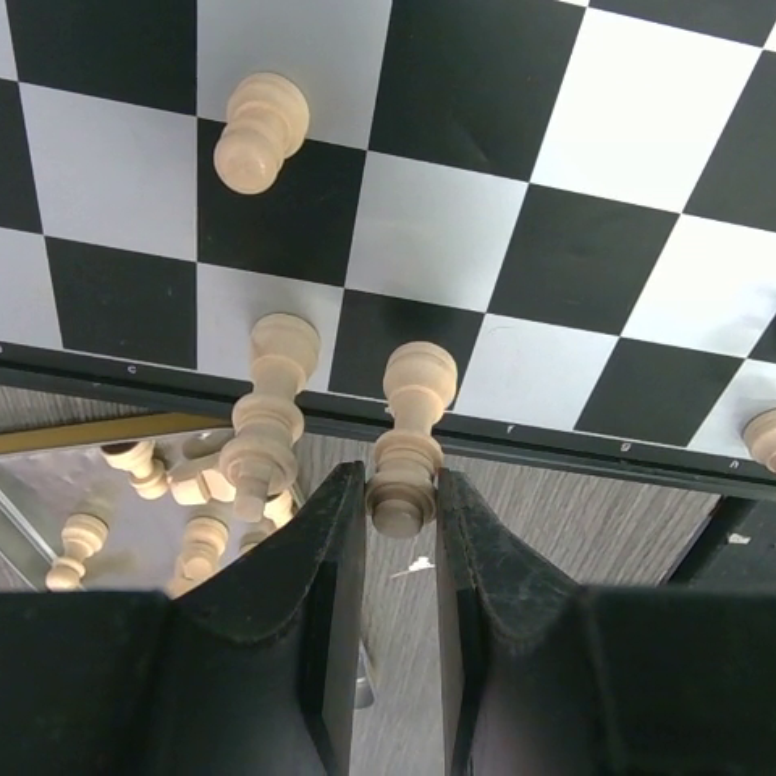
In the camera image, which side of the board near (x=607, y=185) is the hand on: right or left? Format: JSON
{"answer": "left"}
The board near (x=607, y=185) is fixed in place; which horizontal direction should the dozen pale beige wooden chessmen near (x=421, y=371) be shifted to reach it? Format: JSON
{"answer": "right"}
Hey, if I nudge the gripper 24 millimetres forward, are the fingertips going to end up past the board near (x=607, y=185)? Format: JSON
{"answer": false}
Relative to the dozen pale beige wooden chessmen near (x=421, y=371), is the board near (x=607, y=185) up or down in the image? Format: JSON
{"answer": "up"}
